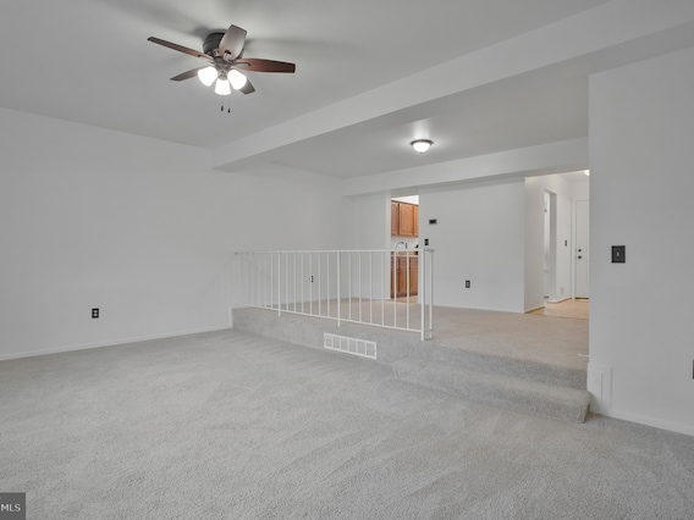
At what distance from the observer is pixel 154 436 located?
6.96ft

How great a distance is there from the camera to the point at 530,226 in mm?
5427

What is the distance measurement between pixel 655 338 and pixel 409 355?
5.67 ft

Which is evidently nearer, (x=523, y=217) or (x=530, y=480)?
(x=530, y=480)

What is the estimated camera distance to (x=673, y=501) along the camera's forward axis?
1.64 metres

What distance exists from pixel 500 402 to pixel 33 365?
4.18 m

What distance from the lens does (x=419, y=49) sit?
8.55ft

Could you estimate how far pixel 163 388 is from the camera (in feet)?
9.47

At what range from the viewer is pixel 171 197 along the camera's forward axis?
473cm

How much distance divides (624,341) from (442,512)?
174 centimetres

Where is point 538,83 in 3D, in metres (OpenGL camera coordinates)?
(1.32, 1.22, -2.60)

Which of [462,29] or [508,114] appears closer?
[462,29]

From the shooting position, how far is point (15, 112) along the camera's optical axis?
3611mm

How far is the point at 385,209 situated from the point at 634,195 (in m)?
4.54

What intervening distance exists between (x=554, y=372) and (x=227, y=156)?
4314 mm

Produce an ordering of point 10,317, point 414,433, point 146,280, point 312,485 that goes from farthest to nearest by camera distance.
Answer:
1. point 146,280
2. point 10,317
3. point 414,433
4. point 312,485

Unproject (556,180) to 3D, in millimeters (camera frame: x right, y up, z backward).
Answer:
(3722, 1428, -6715)

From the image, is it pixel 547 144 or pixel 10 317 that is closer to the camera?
pixel 10 317

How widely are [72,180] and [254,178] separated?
2331 millimetres

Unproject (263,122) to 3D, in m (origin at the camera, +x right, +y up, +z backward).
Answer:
(-0.93, 1.52, -4.02)

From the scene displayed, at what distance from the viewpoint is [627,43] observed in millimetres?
2135

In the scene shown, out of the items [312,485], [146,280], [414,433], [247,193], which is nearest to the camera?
[312,485]

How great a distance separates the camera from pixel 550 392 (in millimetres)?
2526
